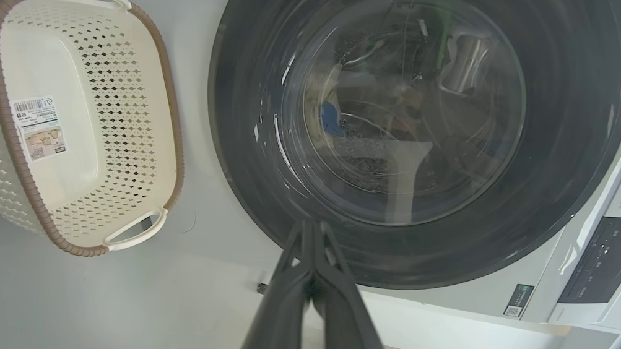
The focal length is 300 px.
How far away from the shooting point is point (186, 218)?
0.508m

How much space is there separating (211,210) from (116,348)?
1.336 feet

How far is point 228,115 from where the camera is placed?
413 mm

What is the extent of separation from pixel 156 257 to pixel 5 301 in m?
0.217

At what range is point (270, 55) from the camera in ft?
1.301

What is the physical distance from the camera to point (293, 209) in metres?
0.464

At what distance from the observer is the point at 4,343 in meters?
0.384

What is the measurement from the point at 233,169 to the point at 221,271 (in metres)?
0.212

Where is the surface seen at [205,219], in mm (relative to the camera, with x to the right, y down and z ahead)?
(-177, 76, 500)

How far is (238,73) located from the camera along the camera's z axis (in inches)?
15.61

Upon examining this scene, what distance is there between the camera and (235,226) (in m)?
0.496

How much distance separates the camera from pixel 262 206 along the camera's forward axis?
1.502 ft

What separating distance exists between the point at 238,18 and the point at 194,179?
243 mm

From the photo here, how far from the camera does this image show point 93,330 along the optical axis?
0.534 meters

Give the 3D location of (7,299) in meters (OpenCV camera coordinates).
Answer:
(-0.438, 0.179, 0.395)

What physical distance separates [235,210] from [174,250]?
157 millimetres

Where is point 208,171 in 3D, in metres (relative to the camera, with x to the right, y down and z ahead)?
(-0.160, -0.004, 0.475)
